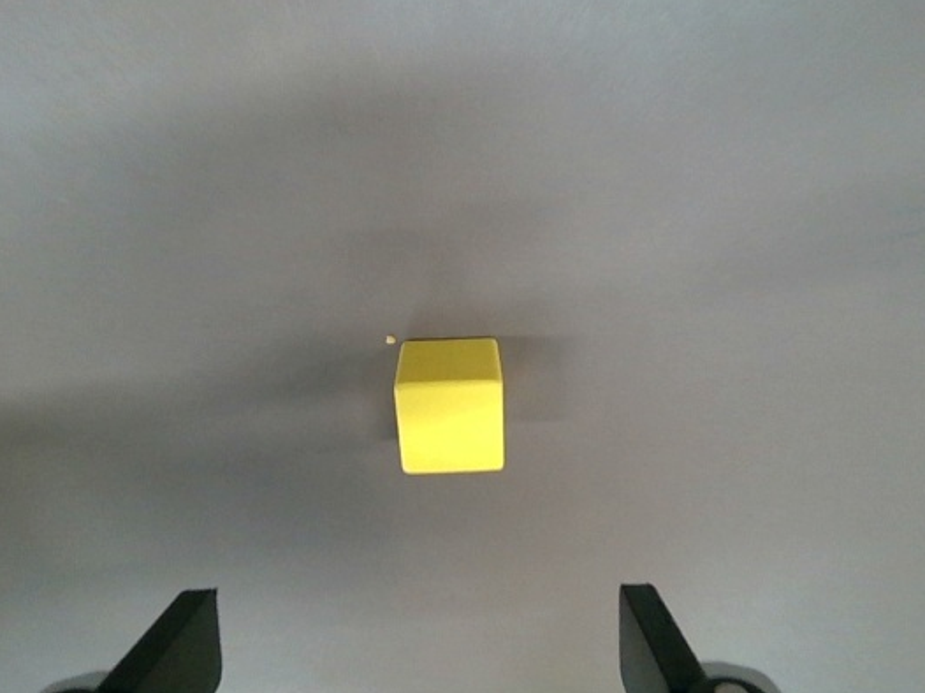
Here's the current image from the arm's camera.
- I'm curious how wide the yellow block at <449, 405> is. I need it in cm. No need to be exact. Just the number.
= 5
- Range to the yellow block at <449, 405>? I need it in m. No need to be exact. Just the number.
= 0.31
